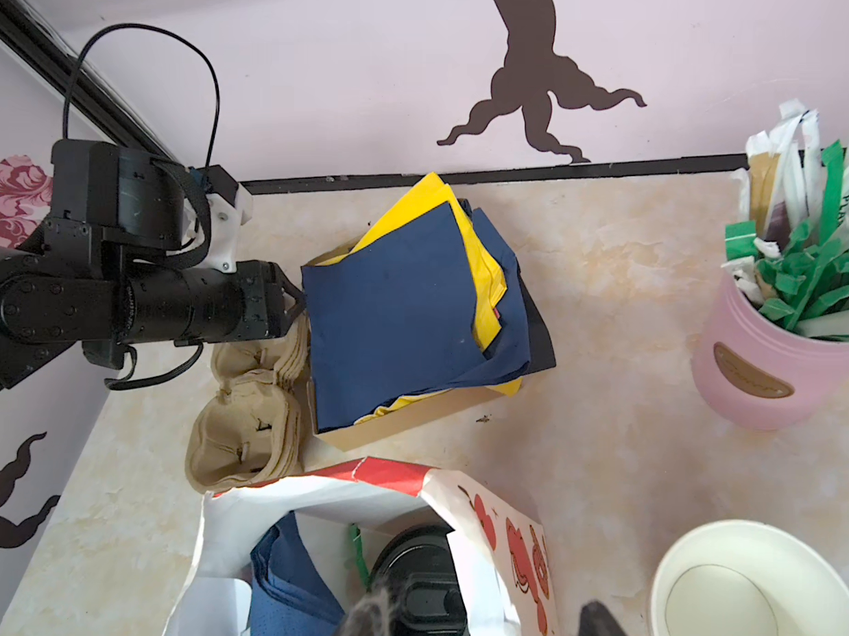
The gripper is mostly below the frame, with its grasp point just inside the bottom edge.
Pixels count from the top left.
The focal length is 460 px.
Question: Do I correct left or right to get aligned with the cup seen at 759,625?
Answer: right

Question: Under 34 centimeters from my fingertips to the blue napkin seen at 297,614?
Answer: yes

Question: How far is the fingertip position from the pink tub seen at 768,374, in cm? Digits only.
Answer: 30

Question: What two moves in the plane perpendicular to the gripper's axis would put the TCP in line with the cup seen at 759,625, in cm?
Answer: right by 17 / down by 17

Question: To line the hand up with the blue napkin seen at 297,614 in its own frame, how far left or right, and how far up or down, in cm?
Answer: left by 8 / down by 11

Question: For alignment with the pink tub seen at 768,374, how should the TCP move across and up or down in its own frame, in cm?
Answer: right by 21 / down by 6

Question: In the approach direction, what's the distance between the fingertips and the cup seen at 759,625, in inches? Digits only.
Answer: 5

